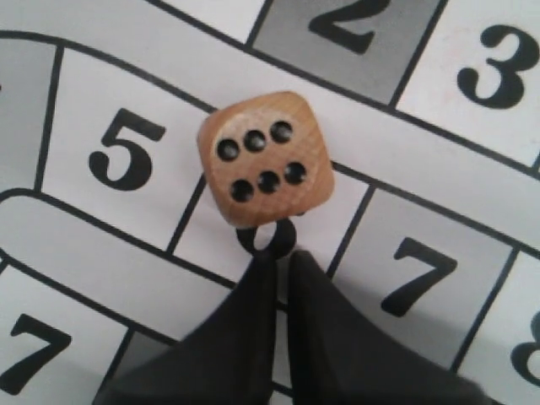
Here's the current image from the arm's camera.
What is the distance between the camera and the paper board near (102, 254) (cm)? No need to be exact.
roughly 13 centimeters

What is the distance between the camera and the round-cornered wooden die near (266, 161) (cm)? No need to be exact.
roughly 10 centimeters

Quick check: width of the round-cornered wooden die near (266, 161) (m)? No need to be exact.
roughly 0.03 meters

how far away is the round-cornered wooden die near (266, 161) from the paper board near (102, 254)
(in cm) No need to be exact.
roughly 6 centimeters

